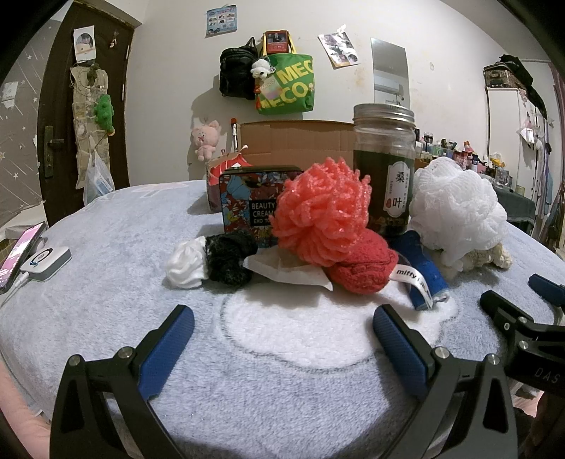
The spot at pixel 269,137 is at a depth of 45.2 centimeters.
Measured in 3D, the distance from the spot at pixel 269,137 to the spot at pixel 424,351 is 49.0 centimeters.
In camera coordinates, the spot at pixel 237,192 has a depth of 16.4 centimeters.
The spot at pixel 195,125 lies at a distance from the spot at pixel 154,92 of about 44.2 centimeters.
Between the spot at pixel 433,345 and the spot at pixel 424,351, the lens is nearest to the spot at pixel 424,351.
